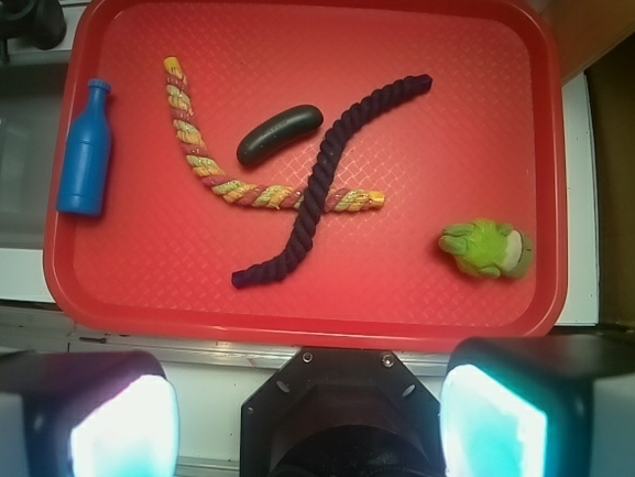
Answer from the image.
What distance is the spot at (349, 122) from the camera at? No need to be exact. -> 28 centimetres
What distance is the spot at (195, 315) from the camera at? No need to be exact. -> 27 centimetres
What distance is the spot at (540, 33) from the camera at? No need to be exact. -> 29 centimetres
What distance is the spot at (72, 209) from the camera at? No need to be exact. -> 25 centimetres
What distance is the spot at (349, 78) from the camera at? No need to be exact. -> 29 centimetres
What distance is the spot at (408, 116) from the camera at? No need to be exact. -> 29 centimetres
